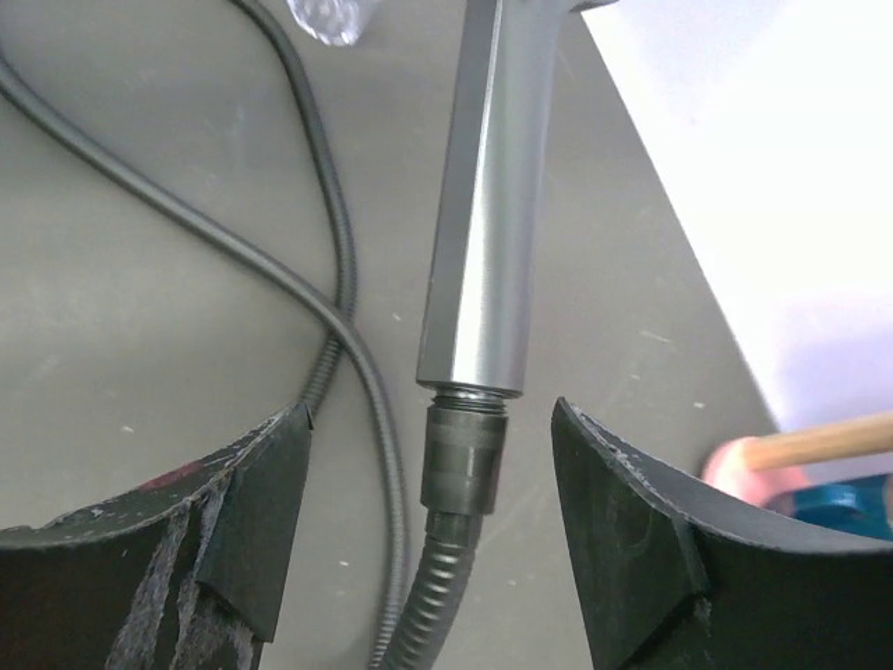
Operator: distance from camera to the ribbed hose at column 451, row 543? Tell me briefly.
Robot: The ribbed hose at column 451, row 543 sits 13.7 cm from the camera.
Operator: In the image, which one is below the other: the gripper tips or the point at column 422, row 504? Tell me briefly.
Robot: The point at column 422, row 504 appears below the gripper tips in the image.
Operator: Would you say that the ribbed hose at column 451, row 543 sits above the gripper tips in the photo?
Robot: No.
